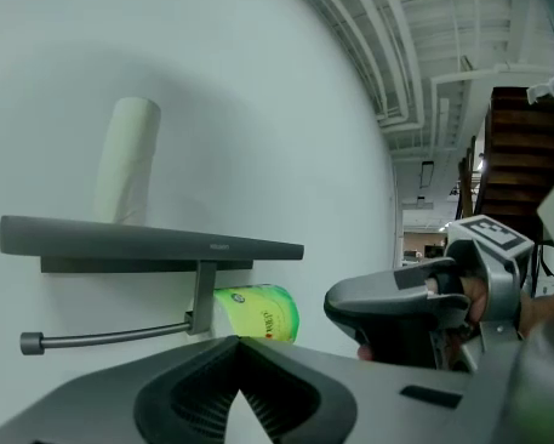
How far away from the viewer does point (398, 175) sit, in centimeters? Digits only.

260.6

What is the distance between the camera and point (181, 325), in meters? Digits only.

0.125

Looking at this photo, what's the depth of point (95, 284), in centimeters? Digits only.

11.6

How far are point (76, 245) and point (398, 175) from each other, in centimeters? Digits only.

327.0

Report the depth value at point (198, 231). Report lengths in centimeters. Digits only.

21.4

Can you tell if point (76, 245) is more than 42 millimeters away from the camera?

Yes.

